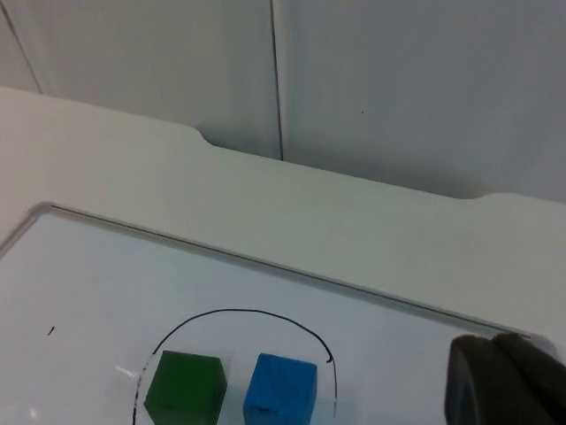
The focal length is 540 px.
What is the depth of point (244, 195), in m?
0.667
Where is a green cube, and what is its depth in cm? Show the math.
Pixel: (184, 388)
Edges: (149, 386), (223, 396)
Size in pixels = √((223 - 149)² + (396 - 386)²) = 75 px
Physical size ≈ 6.4 cm
Depth = focal length · physical size / size in pixels = 540 · 6.4 / 75 = 46.1 cm
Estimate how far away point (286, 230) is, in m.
0.623
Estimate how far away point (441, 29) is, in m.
0.536
